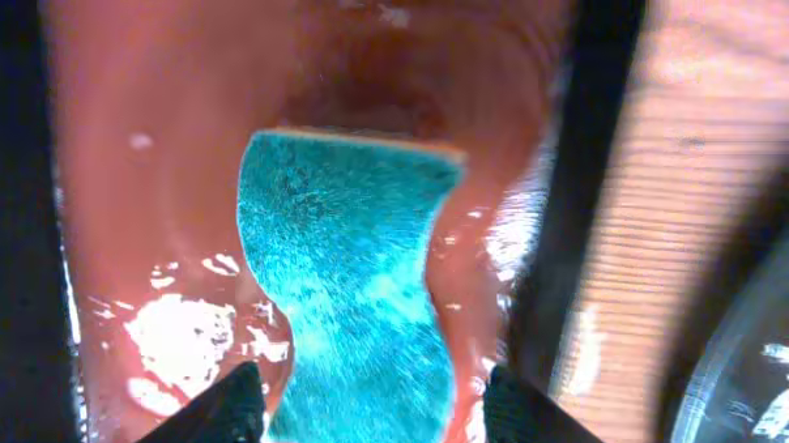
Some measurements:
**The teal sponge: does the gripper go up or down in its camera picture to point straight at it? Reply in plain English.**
Should be up.

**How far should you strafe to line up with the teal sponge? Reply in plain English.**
Should be 8 mm left.

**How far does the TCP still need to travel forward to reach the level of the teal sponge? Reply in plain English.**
About 50 mm.

